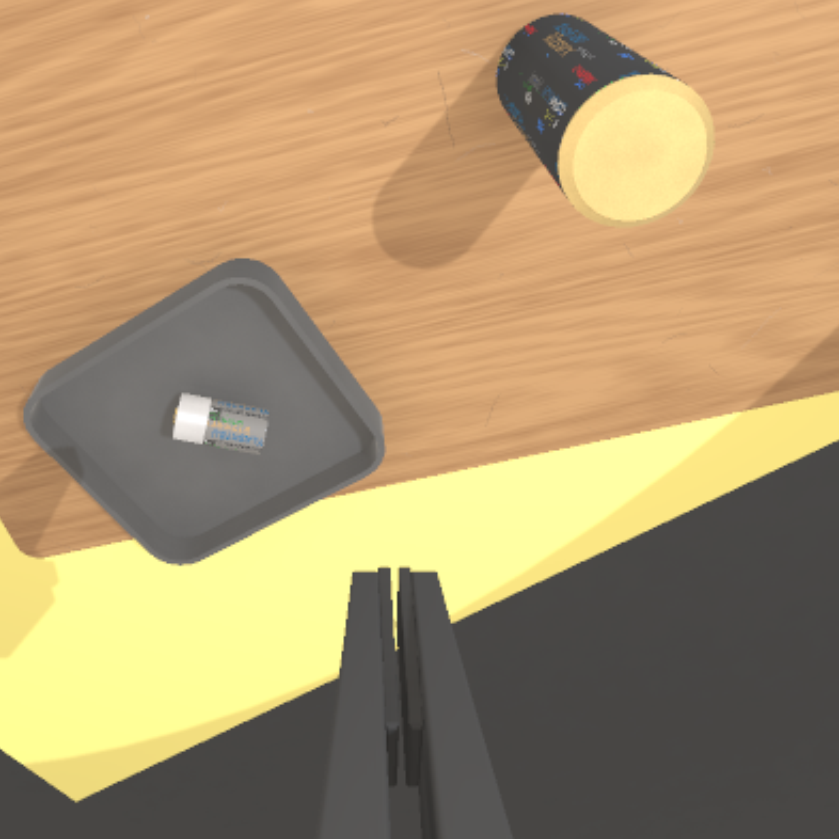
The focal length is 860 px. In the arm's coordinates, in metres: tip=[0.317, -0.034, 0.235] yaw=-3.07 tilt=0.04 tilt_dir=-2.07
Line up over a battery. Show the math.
Battery: at (220, 423)
Spot straight below the gripper: (349, 115)
Offset right in the picture ≈ -0.073 m
Offset up in the picture ≈ -0.159 m
Picture right, in the arm's axes = (cos(yaw), sin(yaw)) = (cos(-3.07), sin(-3.07)) = (-0.997, -0.072)
Picture up, in the arm's axes = (-sin(yaw), cos(yaw)) = (0.072, -0.997)
Move = offset right · picture right + offset up · picture up = -0.073 · (-0.997, -0.072) + (-0.159) · (0.072, -0.997) = (0.061, 0.164) m
New position = tip + move = (0.317, -0.034) + (0.061, 0.164) = (0.378, 0.130) m
Length of the move = √(0.061² + 0.164²) = 0.175 m
Lined up already (within 0.02 m)? 0.175 ≥ 0.02, so no
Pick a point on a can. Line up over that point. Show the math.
Can: at (605, 120)
Spot straight below the gripper: (349, 115)
Offset right in the picture ≈ 0.082 m
Offset up in the picture ≈ 0.032 m
Picture right, in the arm's axes = (cos(yaw), sin(yaw)) = (cos(-3.07), sin(-3.07)) = (-0.997, -0.072)
Picture up, in the arm's axes = (-sin(yaw), cos(yaw)) = (0.072, -0.997)
Move = offset right · picture right + offset up · picture up = 0.082 · (-0.997, -0.072) + 0.032 · (0.072, -0.997) = (-0.079, -0.038) m
New position = tip + move = (0.317, -0.034) + (-0.079, -0.038) = (0.238, -0.072) m
Length of the move = √((-0.079)² + (-0.038)²) = 0.088 m
Lined up already (within 0.02 m)? 0.088 ≥ 0.02, so no
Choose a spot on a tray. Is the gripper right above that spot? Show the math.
Tray: at (214, 363)
Spot straight below the gripper: (349, 115)
Offset right in the picture ≈ -0.077 m
Offset up in the picture ≈ -0.135 m
Picture right, in the arm's axes = (cos(yaw), sin(yaw)) = (cos(-3.07), sin(-3.07)) = (-0.997, -0.072)
Picture up, in the arm's axes = (-sin(yaw), cos(yaw)) = (0.072, -0.997)
Move = offset right · picture right + offset up · picture up = -0.077 · (-0.997, -0.072) + (-0.135) · (0.072, -0.997) = (0.067, 0.140) m
New position = tip + move = (0.317, -0.034) + (0.067, 0.140) = (0.384, 0.106) m
Length of the move = √(0.067² + 0.140²) = 0.155 m
Lined up (within 0.02 m)? 0.155 ≥ 0.02, so no
